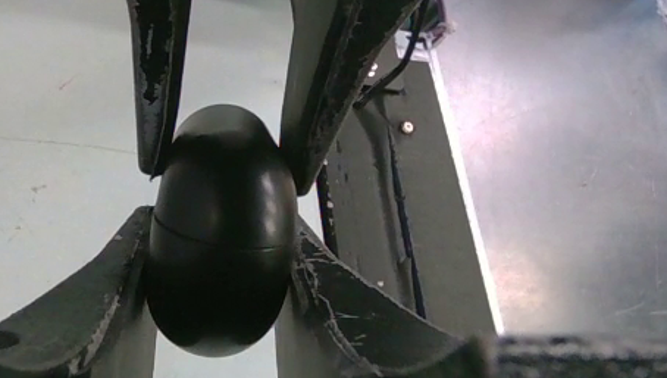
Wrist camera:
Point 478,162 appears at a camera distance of 53 centimeters.
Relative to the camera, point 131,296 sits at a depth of 9 centimeters.
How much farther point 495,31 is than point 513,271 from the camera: 12 centimeters.
